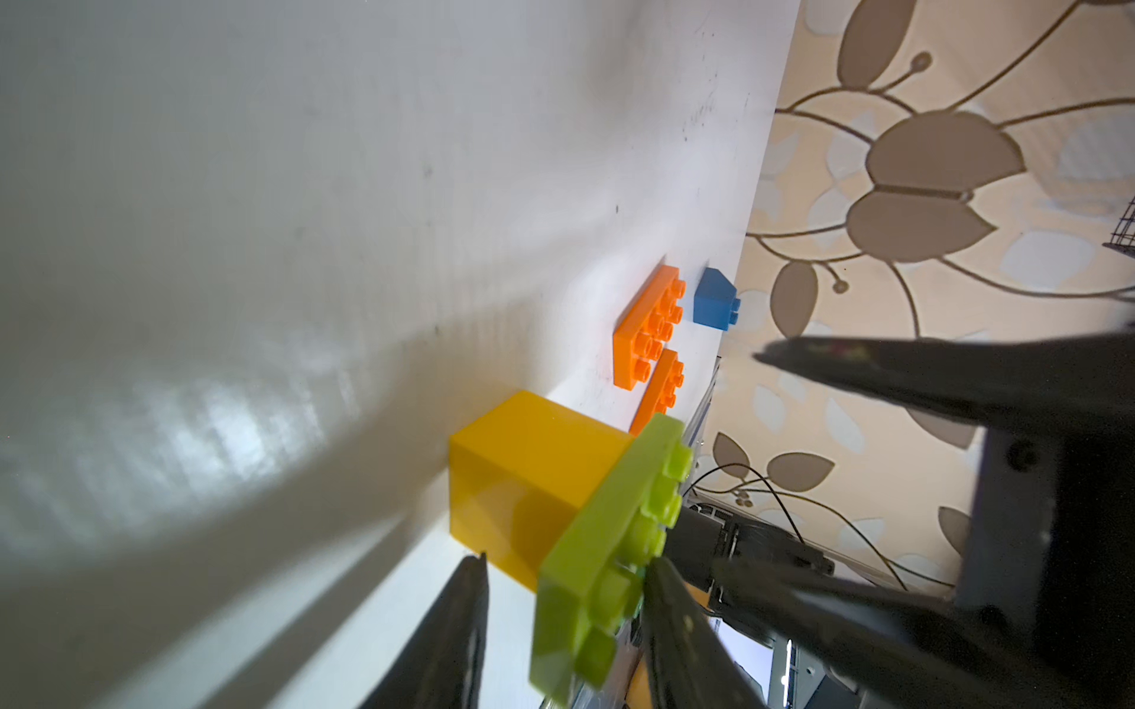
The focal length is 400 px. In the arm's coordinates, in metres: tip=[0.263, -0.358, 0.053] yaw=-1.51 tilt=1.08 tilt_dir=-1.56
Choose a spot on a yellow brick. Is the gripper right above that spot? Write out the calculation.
Yellow brick: at (534, 456)
Spot straight below the gripper: (525, 554)
Gap right in the picture ≈ 0.008 m
Gap up in the picture ≈ 0.023 m
Picture right, in the arm's axes = (cos(yaw), sin(yaw)) = (cos(-1.51), sin(-1.51)) = (0.061, -0.998)
Picture up, in the arm's axes = (-sin(yaw), cos(yaw)) = (0.998, 0.061)
Move = gap right × picture right + gap up × picture up = 0.008 × (0.061, -0.998) + 0.023 × (0.998, 0.061) = (0.023, -0.007) m
Goal = tip + move = (0.263, -0.358) + (0.023, -0.007) = (0.286, -0.365) m
Length of the move = √(0.023² + (-0.007)²) = 0.024 m
Lined up (within 0.02 m)? 0.024 ≥ 0.02, so no
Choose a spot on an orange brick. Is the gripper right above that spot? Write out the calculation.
Orange brick: at (644, 331)
Spot straight below the gripper: (525, 554)
Gap right in the picture ≈ 0.115 m
Gap up in the picture ≈ 0.006 m
Picture right, in the arm's axes = (cos(yaw), sin(yaw)) = (cos(-1.51), sin(-1.51)) = (0.061, -0.998)
Picture up, in the arm's axes = (-sin(yaw), cos(yaw)) = (0.998, 0.061)
Move = gap right × picture right + gap up × picture up = 0.115 × (0.061, -0.998) + 0.006 × (0.998, 0.061) = (0.013, -0.114) m
Goal = tip + move = (0.263, -0.358) + (0.013, -0.114) = (0.276, -0.472) m
Length of the move = √(0.013² + (-0.114)²) = 0.115 m
Lined up (within 0.02 m)? 0.115 ≥ 0.02, so no
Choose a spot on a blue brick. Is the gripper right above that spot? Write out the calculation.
Blue brick: at (715, 296)
Spot straight below the gripper: (525, 554)
Gap right in the picture ≈ 0.259 m
Gap up in the picture ≈ -0.026 m, ignoring height (the point only appears above the landing spot because of the viewpoint)
Picture right, in the arm's axes = (cos(yaw), sin(yaw)) = (cos(-1.51), sin(-1.51)) = (0.061, -0.998)
Picture up, in the arm's axes = (-sin(yaw), cos(yaw)) = (0.998, 0.061)
Move = gap right × picture right + gap up × picture up = 0.259 × (0.061, -0.998) + (-0.026) × (0.998, 0.061) = (-0.010, -0.260) m
Goal = tip + move = (0.263, -0.358) + (-0.010, -0.260) = (0.253, -0.618) m
Length of the move = √((-0.010)² + (-0.260)²) = 0.260 m
Lined up (within 0.02 m)? 0.260 ≥ 0.02, so no
